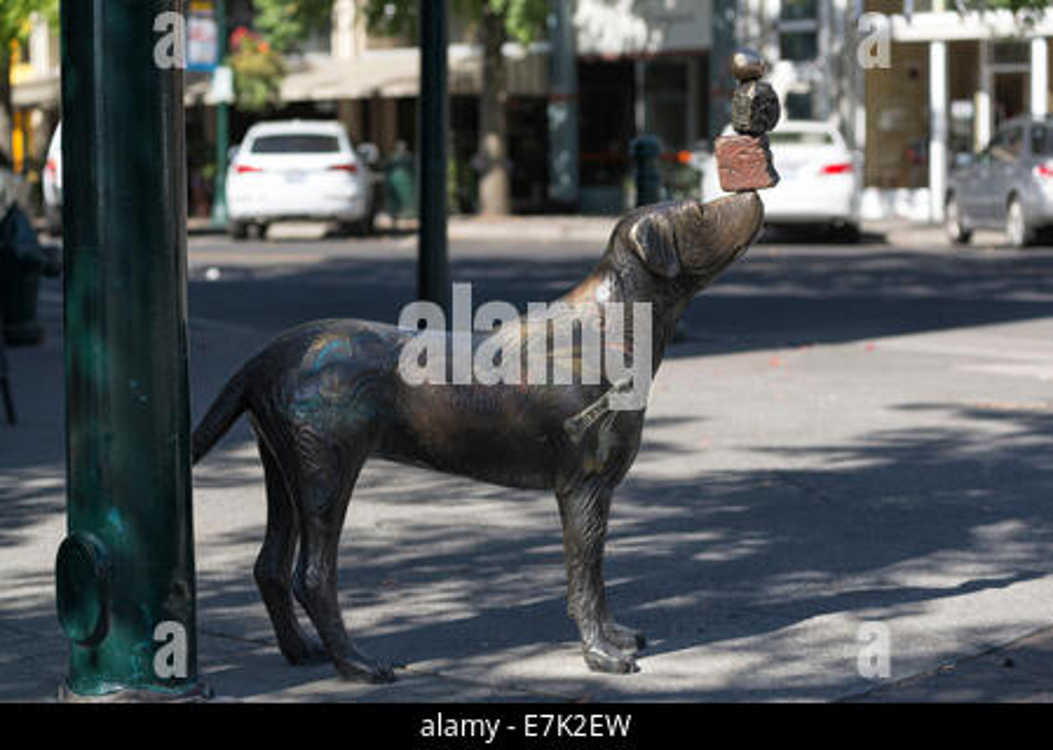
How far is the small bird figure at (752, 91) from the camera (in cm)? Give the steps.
Edges: (751, 49), (751, 135)
True size ≈ 22.9 cm
Size in pixels = 135 − 49 = 86 px
Focal length ≈ 1900 px
Distance from the camera = focal length × true size ÷ size in pixels = 1900 × 22.9 ÷ 86 = 505.9 cm
